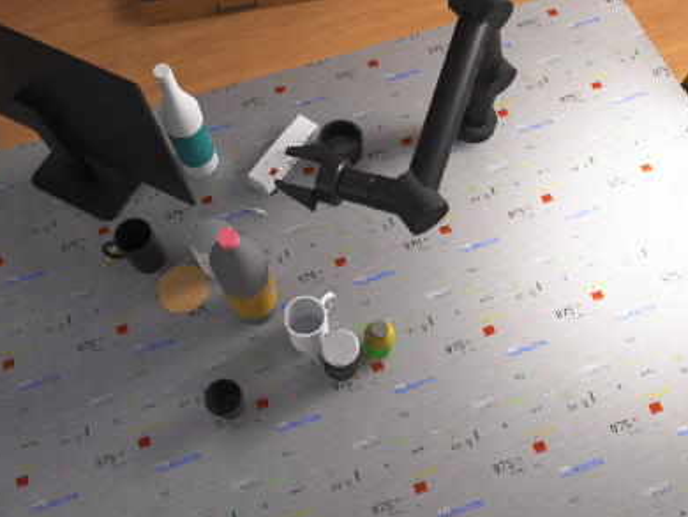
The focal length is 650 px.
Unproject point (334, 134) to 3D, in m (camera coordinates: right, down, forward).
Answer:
(-0.022, -0.267, 1.396)

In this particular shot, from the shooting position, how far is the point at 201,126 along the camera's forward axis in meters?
1.246

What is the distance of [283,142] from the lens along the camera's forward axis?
1357 millimetres

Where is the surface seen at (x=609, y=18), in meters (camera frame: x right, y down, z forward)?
(0.613, -0.556, 1.514)

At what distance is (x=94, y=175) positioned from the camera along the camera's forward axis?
134.1cm

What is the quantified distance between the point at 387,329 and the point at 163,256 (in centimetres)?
47.9

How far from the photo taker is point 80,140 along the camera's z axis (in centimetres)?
121.2

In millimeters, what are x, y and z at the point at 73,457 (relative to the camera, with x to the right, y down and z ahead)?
(-485, 357, 1149)

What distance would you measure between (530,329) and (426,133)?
45.5 cm

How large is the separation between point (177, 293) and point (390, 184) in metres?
0.514

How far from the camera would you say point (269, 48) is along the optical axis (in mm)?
2264

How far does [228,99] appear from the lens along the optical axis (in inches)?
56.96

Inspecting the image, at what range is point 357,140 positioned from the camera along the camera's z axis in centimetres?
138.1

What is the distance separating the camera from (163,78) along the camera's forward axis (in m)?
1.105

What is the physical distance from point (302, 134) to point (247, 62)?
3.299 feet

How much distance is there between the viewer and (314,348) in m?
1.196
